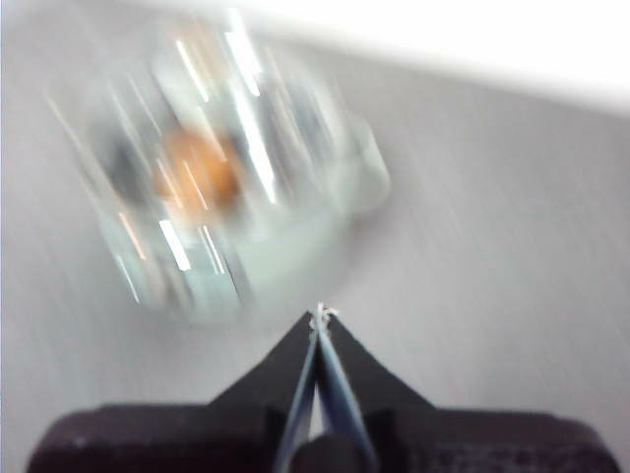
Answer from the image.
In this image, the depth of the spot at pixel x=405, y=292 is roughly 18.0 inches.
The camera sees the potato at x=196, y=169 at a depth of 17.9 inches.
The scene depth at the pot at x=227, y=177 is 18.3 inches.
When the spot at pixel x=315, y=249 and the spot at pixel x=439, y=111 are compared by distance to the camera, the closer is the spot at pixel x=315, y=249.
From the look of it, the spot at pixel x=196, y=229 is 13.4 inches from the camera.
From the spot at pixel x=439, y=111 to the spot at pixel x=196, y=229 it is 17.9 inches.
The depth of the spot at pixel x=220, y=109 is 18.5 inches.
From the viewpoint of this photo, the spot at pixel x=475, y=274 is 18.6 inches away.
